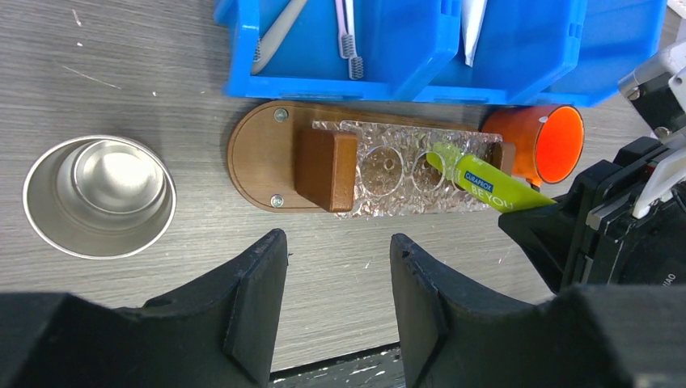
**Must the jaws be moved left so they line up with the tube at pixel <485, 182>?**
no

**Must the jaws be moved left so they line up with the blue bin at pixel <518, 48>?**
no

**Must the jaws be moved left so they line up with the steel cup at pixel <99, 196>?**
yes

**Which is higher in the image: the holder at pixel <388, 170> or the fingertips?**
the holder at pixel <388, 170>

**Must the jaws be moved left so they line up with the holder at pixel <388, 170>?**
no

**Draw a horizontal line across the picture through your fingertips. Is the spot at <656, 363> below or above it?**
below

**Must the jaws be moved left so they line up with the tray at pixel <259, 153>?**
yes

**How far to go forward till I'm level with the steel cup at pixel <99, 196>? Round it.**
10 cm

